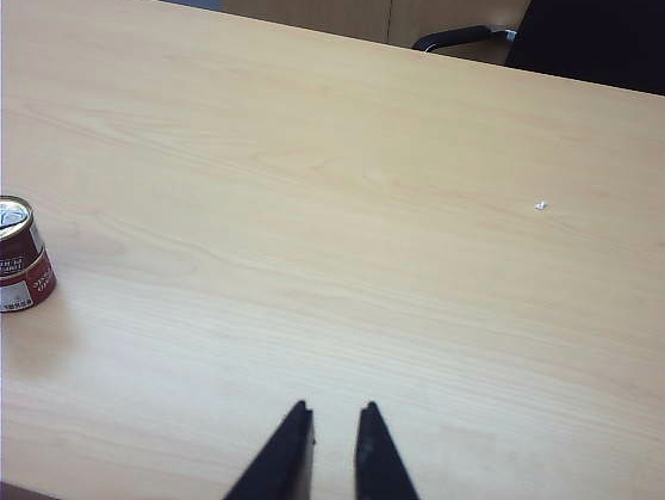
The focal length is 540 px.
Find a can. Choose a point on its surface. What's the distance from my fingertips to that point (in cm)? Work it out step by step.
Where the fingertips would meet: at (337, 423), depth ≈ 9.6 cm
Can: at (28, 278), depth ≈ 40.6 cm
Forward = object depth − fingertip depth = 40.6 − 9.6 = 31.0 cm
Right of the fingertips ≈ -26.0 cm
Down from the fingertips ≈ 1.3 cm
Straight-line distance = √(forward² + right² + down²) = √(31.0² + (-26.0)² + 1.3²) = 40.5 cm
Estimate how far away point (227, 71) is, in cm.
80.3
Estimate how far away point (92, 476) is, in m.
0.33
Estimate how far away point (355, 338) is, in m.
0.43
